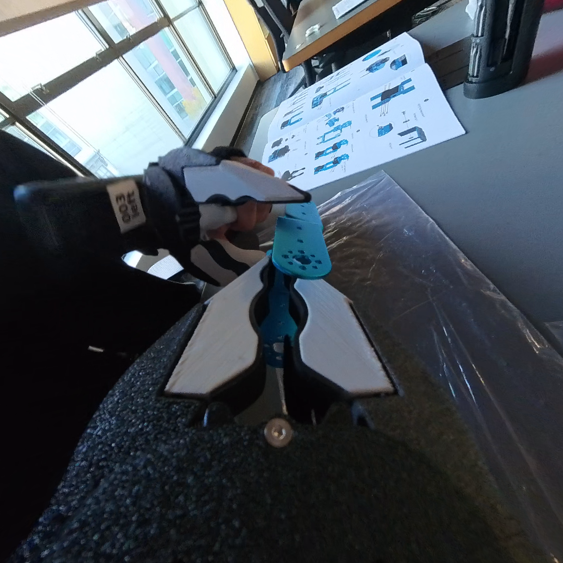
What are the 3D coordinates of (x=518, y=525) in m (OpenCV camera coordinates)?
(0.109, 0.112, 0.109)

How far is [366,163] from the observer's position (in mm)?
308

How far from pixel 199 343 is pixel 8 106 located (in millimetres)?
2212

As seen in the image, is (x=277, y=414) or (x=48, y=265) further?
(x=48, y=265)

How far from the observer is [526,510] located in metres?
0.110

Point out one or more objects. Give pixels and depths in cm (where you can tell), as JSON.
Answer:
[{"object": "blue bracket leg", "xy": [275, 320], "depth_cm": 11.7}, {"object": "open instruction booklet", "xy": [365, 115], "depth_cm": 36.5}, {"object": "perforated blue plate", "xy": [301, 259], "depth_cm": 10.0}, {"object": "black cylindrical stand", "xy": [499, 45], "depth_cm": 23.7}, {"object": "grey table", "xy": [487, 158], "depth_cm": 22.6}, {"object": "clear plastic bag", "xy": [426, 274]}]

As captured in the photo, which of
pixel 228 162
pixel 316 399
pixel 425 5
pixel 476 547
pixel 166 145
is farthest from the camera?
pixel 166 145

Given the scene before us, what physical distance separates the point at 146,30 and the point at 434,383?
3.703 meters

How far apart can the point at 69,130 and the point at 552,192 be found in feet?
7.990

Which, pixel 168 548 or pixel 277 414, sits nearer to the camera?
pixel 168 548

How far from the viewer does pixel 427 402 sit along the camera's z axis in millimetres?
61

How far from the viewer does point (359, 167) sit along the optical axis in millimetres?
311

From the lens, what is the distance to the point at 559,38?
26.6 cm

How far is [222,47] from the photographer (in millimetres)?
3685

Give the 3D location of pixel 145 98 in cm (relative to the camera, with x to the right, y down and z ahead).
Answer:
(-129.7, -174.3, 224.4)

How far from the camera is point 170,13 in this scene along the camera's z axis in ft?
9.172

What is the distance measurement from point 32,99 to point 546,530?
8.025 ft

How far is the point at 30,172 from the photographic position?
0.828ft
